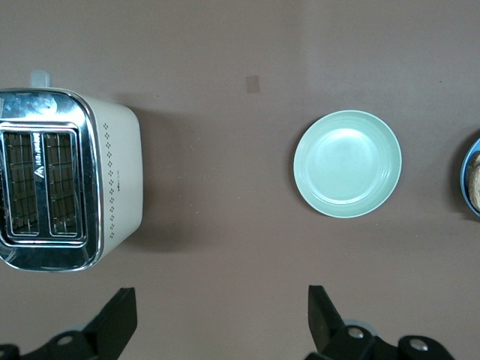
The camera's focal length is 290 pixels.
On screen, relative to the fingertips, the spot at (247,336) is lower.
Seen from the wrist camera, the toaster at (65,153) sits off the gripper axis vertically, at 8.3 centimetres up.
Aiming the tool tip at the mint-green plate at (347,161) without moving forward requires 20.8 centimetres to the right and 6.9 centimetres up.
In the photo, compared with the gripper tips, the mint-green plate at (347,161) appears higher.
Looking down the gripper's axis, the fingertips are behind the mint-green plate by 39.1 centimetres.
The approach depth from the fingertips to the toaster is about 25.4 centimetres.
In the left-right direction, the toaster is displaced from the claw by 24.2 centimetres to the left.
